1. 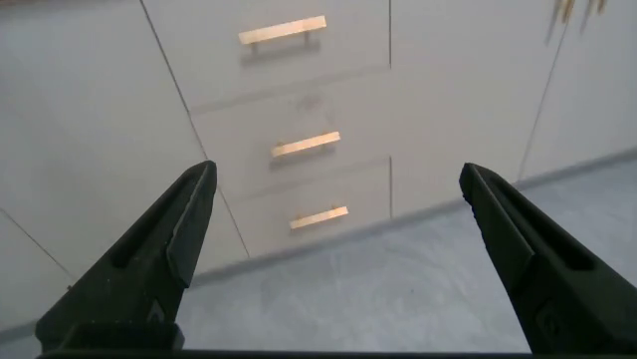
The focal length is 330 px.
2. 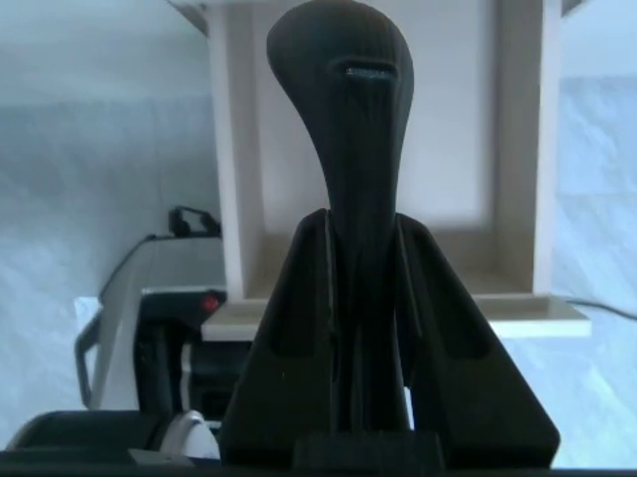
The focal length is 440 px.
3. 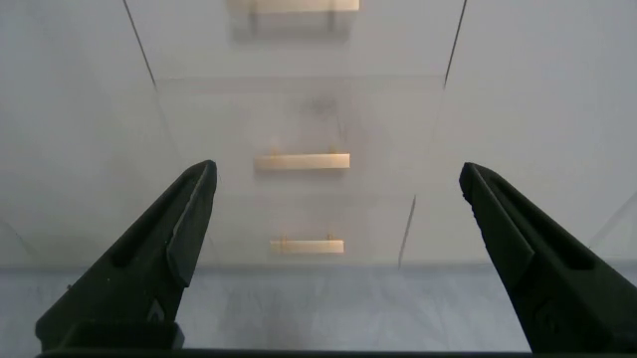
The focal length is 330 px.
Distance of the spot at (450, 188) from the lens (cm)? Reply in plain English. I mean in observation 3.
In camera coordinates, the spot at (450, 188) has a depth of 58.7 centimeters.
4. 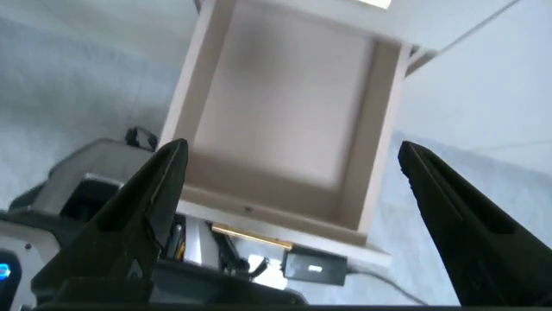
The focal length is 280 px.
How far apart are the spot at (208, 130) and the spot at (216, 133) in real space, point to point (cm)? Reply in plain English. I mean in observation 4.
The spot at (208, 130) and the spot at (216, 133) sit about 1.9 centimeters from each other.
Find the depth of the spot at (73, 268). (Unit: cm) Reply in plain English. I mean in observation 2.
The estimated depth of the spot at (73, 268) from the camera is 101.0 centimeters.
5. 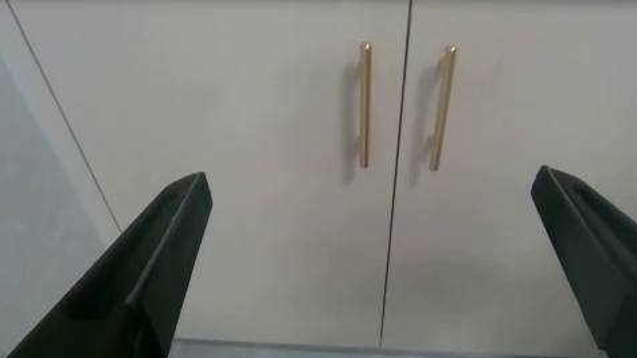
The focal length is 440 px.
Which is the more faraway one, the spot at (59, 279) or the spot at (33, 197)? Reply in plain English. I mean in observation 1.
Of the spot at (59, 279) and the spot at (33, 197), the one with the larger depth is the spot at (59, 279).
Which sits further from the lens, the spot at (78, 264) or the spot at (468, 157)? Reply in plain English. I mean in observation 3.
Of the pair the spot at (468, 157) and the spot at (78, 264), the one farther out is the spot at (78, 264).
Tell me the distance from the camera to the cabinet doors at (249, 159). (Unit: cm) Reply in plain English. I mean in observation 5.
Along the camera's viewing axis, the cabinet doors at (249, 159) are 50.0 centimeters out.
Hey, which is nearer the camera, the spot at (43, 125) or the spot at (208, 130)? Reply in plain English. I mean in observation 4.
Of the spot at (43, 125) and the spot at (208, 130), nearest the camera position is the spot at (208, 130).
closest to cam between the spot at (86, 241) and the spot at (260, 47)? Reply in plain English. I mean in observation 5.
Checking the spot at (86, 241) against the spot at (260, 47), the one with less depth is the spot at (260, 47).
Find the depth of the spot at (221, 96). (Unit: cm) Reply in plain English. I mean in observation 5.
In camera coordinates, the spot at (221, 96) has a depth of 45.2 centimeters.
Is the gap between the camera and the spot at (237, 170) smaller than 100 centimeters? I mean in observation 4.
yep
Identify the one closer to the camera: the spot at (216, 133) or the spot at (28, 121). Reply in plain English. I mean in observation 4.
The spot at (216, 133) and the spot at (28, 121) differ in depth, and the closer of them is the spot at (216, 133).
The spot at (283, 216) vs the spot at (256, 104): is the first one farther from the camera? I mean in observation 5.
yep
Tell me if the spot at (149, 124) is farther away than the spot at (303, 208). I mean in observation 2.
yep
